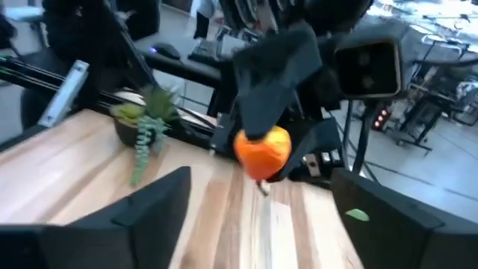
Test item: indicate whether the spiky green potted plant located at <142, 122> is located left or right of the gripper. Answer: left
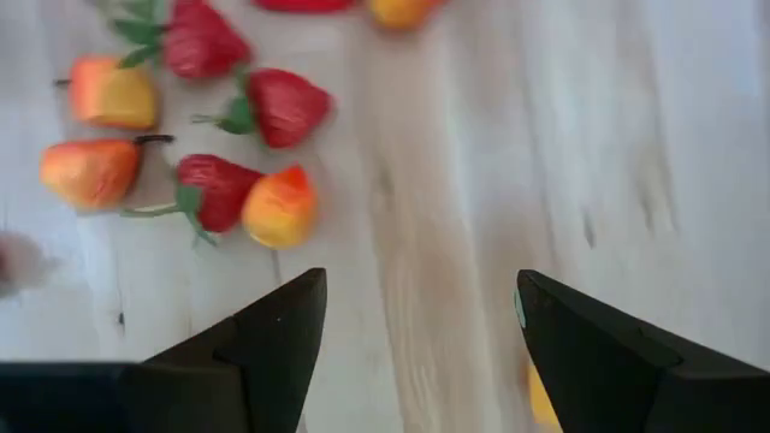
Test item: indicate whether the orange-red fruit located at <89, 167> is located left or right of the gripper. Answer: left
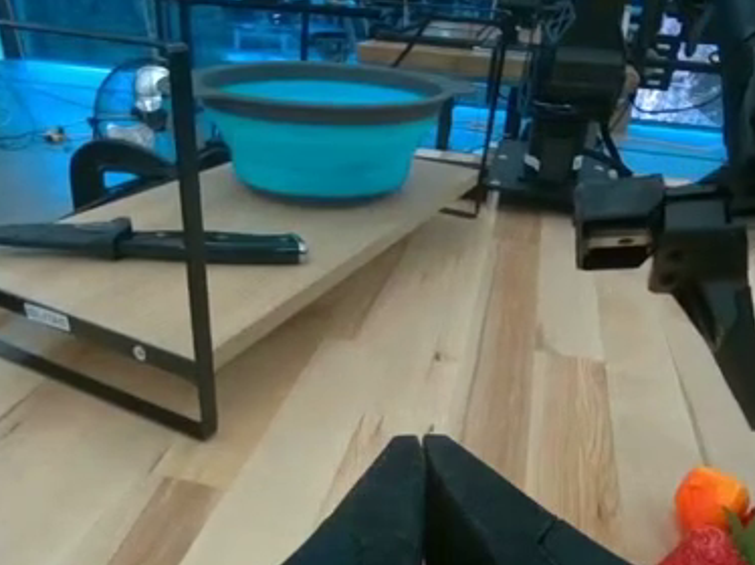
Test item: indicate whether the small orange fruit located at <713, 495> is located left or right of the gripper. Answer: right
